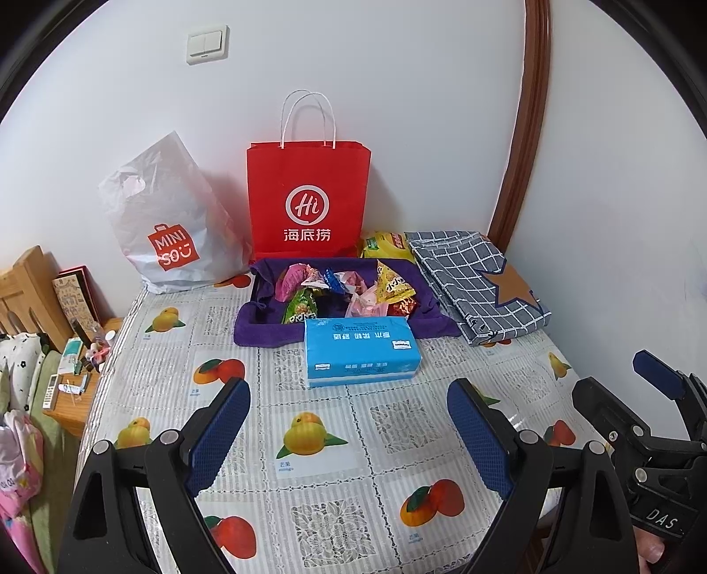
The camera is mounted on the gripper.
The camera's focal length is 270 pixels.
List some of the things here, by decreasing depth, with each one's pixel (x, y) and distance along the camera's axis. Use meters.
- yellow snack bag: [386, 245]; 0.633 m
- folded checkered cloth: [473, 283]; 0.576 m
- red paper bag: [306, 198]; 0.491 m
- yellow snack bag: [391, 288]; 0.469 m
- pink snack bag: [365, 304]; 0.465 m
- pink snack bag: [288, 284]; 0.463 m
- purple towel: [258, 322]; 0.432 m
- green snack bag: [302, 306]; 0.425 m
- white plastic bag: [165, 217]; 0.385 m
- blue tissue box: [343, 351]; 0.353 m

